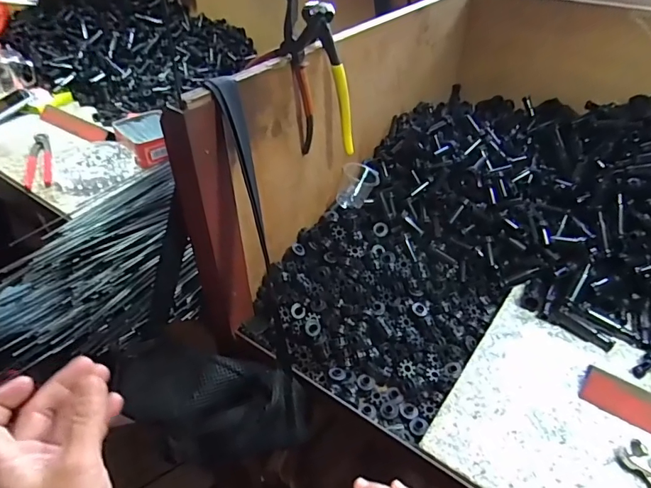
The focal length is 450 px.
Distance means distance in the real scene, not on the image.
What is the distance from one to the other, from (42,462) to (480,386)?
1.272 ft

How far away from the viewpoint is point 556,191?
612 mm

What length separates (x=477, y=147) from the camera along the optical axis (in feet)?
2.040

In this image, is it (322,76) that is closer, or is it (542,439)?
(542,439)

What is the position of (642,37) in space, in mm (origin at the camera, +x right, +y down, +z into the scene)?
(477, -311, 670)

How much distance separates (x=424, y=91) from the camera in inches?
29.68

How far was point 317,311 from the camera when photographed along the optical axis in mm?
533

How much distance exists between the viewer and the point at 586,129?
665 millimetres

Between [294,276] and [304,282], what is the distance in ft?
0.046

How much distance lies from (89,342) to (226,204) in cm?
21.9

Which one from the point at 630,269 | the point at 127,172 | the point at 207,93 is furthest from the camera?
the point at 127,172

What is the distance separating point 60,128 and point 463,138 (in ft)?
2.751

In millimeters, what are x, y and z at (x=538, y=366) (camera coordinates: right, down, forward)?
(236, 135, 495)

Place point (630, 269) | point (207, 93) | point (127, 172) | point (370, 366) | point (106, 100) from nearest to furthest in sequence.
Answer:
point (207, 93) < point (370, 366) < point (630, 269) < point (127, 172) < point (106, 100)

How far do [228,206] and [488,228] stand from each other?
0.344m

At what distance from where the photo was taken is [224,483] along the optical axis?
108.6 centimetres

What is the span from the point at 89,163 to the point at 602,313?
0.837 meters

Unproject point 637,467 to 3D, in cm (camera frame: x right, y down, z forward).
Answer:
(27.7, 19.9, 39.6)

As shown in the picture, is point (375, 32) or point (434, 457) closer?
point (434, 457)

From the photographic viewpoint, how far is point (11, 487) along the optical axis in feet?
0.849

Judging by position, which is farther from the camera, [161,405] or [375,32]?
[375,32]

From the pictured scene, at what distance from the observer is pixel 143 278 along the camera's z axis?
536 mm

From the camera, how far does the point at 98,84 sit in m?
1.089
